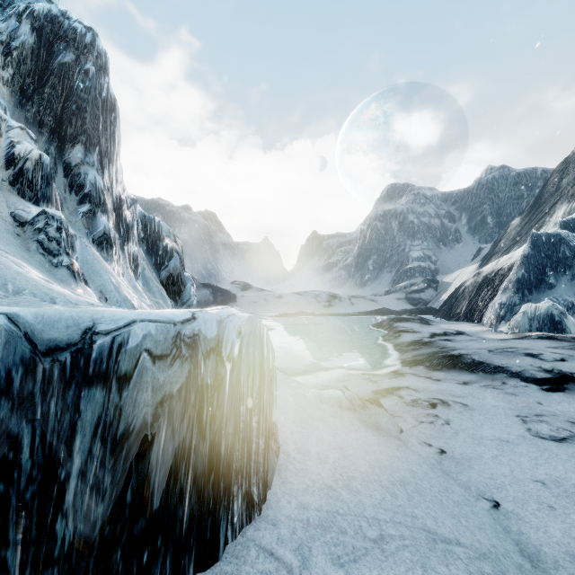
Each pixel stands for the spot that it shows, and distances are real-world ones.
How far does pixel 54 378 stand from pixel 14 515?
437 mm

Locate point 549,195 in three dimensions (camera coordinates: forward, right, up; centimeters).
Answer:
(3631, 3308, 1163)

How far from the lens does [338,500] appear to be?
277cm

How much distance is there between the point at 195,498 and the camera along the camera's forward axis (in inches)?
59.1

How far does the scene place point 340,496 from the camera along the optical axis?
2.87 metres

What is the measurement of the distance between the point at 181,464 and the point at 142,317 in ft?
2.43

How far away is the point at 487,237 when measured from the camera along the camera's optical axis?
60.7 metres

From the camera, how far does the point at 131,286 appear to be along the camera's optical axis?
6.64m

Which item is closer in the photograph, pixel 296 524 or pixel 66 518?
pixel 66 518

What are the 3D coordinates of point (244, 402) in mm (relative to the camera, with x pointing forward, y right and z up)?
(1979, -294, -795)

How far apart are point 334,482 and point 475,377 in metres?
8.68

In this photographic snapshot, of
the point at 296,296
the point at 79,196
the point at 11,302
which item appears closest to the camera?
the point at 11,302

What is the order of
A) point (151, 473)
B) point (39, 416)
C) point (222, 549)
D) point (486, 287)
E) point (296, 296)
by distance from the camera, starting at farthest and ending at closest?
point (296, 296) > point (486, 287) > point (222, 549) > point (151, 473) > point (39, 416)

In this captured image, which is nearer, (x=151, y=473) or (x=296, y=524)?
(x=151, y=473)

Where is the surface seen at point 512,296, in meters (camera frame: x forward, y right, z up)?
(21.48, 16.82, -0.64)

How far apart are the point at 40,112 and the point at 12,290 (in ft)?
18.4

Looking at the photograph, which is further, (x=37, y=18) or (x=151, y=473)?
(x=37, y=18)

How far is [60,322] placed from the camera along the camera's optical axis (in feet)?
3.96

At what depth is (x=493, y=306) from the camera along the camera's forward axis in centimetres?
2191

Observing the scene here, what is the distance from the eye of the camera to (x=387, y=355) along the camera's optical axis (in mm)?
14508

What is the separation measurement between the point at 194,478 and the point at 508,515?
14.0 ft

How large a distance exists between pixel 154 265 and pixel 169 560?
8374mm

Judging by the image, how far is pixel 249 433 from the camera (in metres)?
2.05
